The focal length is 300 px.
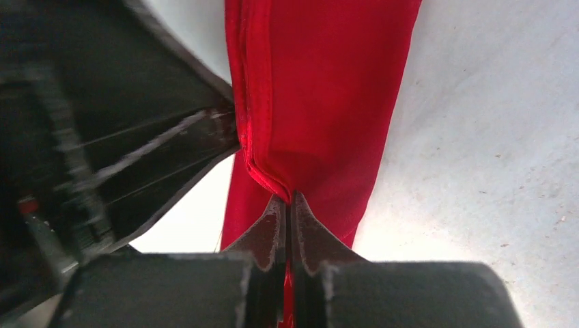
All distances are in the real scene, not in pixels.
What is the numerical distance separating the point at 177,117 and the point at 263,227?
0.045 meters

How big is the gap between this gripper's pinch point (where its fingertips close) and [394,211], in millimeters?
59

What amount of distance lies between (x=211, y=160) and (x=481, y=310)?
0.099 meters

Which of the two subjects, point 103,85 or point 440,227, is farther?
point 440,227

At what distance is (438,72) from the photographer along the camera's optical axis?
13.3 centimetres

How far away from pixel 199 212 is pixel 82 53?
12.1 cm

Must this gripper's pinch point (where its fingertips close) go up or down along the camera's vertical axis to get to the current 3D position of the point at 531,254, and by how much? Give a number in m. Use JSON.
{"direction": "down", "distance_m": 0.033}

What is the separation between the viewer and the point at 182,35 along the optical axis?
0.139m

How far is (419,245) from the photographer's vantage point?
16.5cm

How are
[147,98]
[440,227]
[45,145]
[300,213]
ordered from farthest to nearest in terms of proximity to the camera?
[440,227]
[300,213]
[147,98]
[45,145]

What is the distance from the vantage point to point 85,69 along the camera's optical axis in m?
0.067

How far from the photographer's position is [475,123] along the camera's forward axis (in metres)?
0.139

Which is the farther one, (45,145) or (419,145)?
(419,145)

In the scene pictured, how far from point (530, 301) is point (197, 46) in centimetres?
23.1

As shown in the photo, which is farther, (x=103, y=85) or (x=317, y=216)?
(x=317, y=216)

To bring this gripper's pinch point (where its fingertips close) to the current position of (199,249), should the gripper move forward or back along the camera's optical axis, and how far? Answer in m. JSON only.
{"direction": "forward", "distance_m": 0.033}

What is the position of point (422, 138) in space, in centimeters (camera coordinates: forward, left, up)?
(14.4, -6.4, 1.3)

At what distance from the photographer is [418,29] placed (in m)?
0.127

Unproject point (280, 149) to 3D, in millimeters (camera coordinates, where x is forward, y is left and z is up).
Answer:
(133, 5, 6)

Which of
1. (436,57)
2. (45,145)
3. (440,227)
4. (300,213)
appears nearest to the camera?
(45,145)

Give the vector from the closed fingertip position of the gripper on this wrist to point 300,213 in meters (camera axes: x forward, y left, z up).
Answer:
(-0.039, -0.005, -0.002)

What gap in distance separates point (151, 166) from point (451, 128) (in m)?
0.131

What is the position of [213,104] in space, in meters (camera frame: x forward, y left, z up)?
(0.106, 0.028, 0.021)

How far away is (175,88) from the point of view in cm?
9.0

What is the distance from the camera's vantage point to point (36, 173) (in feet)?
0.199

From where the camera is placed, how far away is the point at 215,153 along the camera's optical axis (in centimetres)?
11.6

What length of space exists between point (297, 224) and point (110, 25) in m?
0.075
